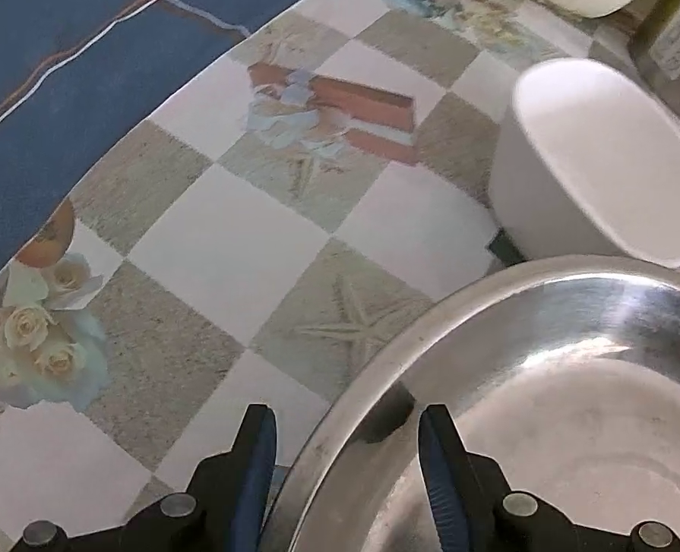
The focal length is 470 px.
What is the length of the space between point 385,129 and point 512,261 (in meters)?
0.093

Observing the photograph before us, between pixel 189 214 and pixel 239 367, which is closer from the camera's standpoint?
pixel 239 367

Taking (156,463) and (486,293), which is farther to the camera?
(156,463)

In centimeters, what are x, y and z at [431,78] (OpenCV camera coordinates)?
(5.4, -11.8, 25.6)

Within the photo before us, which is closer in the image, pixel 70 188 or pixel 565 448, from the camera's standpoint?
pixel 565 448

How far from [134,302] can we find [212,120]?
101 mm

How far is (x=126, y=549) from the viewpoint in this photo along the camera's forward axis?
0.060 m

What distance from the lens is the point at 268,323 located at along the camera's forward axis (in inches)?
7.21

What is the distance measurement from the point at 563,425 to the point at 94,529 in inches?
6.76

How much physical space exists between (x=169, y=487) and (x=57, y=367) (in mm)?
68

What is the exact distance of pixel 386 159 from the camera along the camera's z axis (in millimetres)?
225

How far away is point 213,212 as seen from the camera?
20.0cm

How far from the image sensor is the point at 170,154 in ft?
0.686

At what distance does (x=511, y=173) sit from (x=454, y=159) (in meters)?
0.050

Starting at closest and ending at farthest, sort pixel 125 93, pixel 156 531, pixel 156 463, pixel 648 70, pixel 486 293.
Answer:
1. pixel 156 531
2. pixel 486 293
3. pixel 156 463
4. pixel 125 93
5. pixel 648 70

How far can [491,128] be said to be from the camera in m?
0.247

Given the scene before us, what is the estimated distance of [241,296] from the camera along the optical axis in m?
0.186

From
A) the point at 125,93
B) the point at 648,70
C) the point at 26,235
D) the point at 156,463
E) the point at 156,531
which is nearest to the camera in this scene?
the point at 156,531

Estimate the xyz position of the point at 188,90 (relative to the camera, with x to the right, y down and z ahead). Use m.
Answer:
(-0.081, -0.100, 0.227)

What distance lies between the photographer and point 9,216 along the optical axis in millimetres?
185

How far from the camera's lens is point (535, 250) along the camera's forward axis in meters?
0.197

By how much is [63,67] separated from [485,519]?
30.2 centimetres

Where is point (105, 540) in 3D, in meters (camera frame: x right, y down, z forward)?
(-0.043, 0.047, 0.067)
